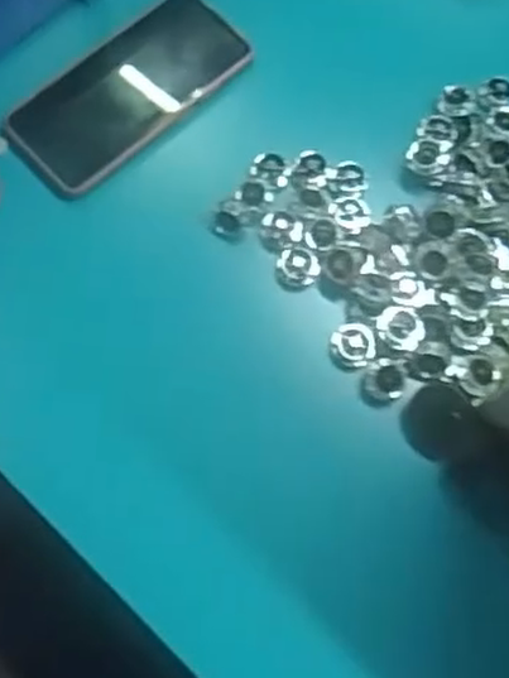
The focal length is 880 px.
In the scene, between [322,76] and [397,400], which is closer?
[397,400]

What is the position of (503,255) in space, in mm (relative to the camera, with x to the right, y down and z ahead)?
(163, -55, 574)

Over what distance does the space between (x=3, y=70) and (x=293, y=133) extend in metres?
0.263

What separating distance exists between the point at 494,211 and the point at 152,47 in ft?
0.880

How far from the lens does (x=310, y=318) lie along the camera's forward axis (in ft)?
1.873

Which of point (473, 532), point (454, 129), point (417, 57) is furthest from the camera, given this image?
point (417, 57)

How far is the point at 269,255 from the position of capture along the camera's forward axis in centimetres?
57.6

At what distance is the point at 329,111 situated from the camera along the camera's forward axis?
75.6cm

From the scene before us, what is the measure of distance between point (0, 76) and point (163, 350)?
0.231 m

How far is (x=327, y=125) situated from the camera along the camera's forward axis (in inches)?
29.97

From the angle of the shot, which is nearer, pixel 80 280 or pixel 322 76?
pixel 80 280

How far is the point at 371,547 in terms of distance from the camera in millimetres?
537

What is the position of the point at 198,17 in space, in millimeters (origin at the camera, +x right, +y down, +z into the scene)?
(-41, -235, 622)

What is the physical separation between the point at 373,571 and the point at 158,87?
0.349m

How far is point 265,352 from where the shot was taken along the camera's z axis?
0.576 m

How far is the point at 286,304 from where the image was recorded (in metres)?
0.575

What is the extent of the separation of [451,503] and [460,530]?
1.6 cm

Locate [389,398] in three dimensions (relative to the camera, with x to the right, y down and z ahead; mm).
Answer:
(84, 36, 556)

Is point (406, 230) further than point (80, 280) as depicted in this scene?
No

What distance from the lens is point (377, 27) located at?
2.336 ft

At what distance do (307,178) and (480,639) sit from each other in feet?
0.989

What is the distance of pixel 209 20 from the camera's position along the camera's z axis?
0.622 metres

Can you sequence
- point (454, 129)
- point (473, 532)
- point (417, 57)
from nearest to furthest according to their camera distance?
point (473, 532) < point (454, 129) < point (417, 57)
